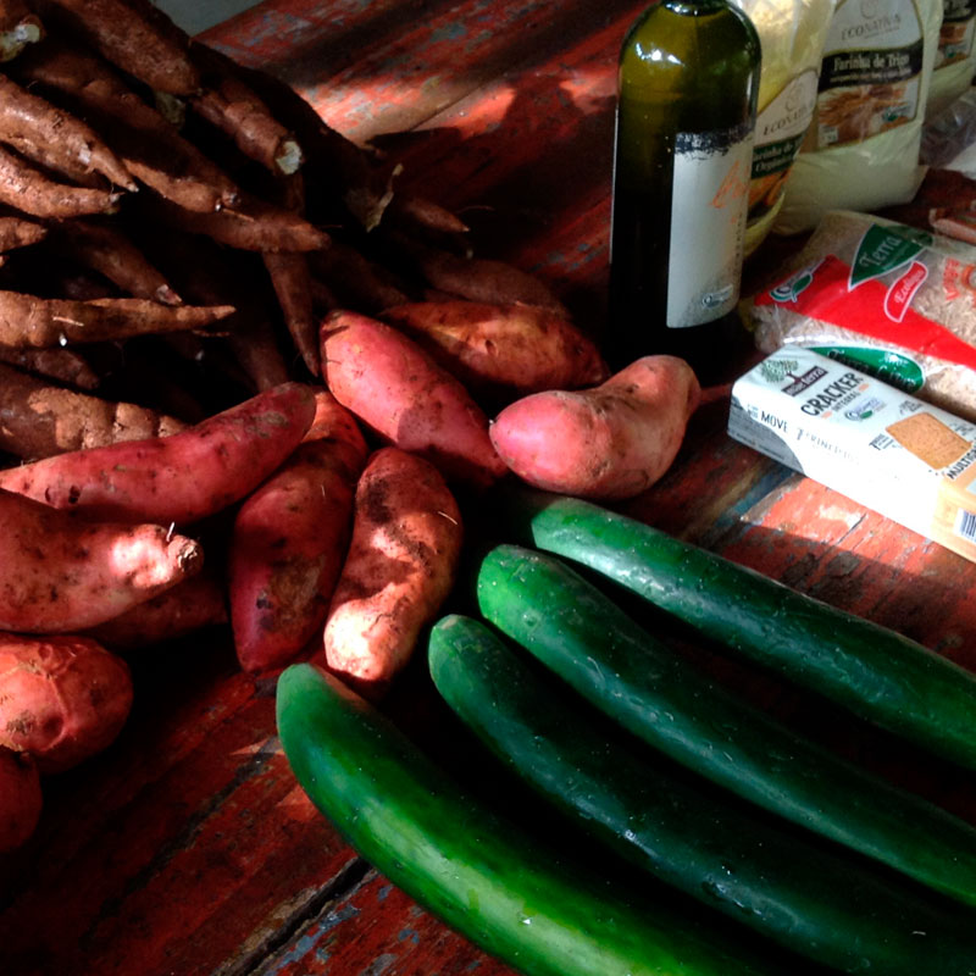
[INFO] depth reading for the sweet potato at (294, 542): 81.7 centimeters.
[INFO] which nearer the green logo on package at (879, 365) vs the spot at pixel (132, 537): The spot at pixel (132, 537).
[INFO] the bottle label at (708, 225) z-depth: 88.8 centimeters.
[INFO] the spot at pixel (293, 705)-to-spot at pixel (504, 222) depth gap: 32.9 centimeters.
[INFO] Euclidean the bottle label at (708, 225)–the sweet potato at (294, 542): 27.8 centimeters.
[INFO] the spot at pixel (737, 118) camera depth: 86.8 centimeters.
